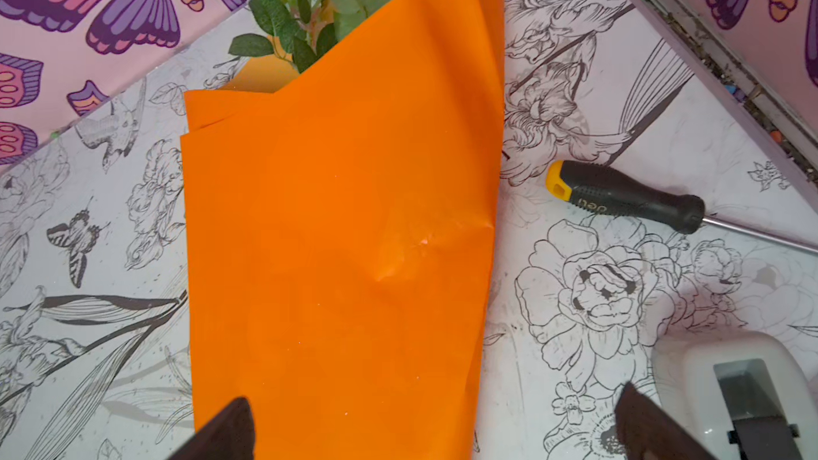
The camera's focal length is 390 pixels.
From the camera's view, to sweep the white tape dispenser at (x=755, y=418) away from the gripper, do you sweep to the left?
no
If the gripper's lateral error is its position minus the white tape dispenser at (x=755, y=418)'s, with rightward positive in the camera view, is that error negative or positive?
negative
